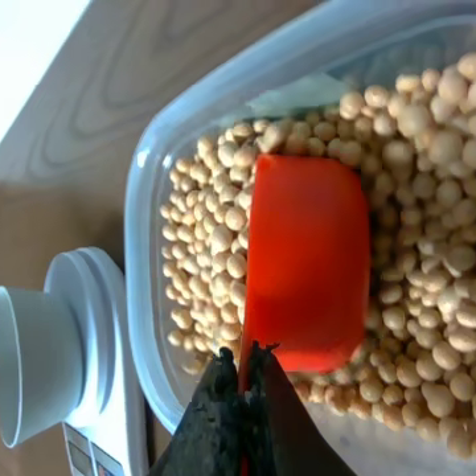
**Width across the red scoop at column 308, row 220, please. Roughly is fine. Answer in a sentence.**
I'd estimate 3 cm.

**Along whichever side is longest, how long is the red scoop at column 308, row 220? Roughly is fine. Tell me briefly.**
6 cm or so.

